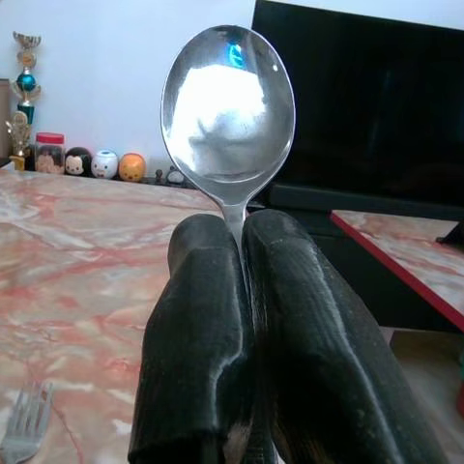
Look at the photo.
How wide is the spoon at (228, 106) where the fingers would close on it (centimetres)? Answer in JSON.
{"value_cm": 4.2}
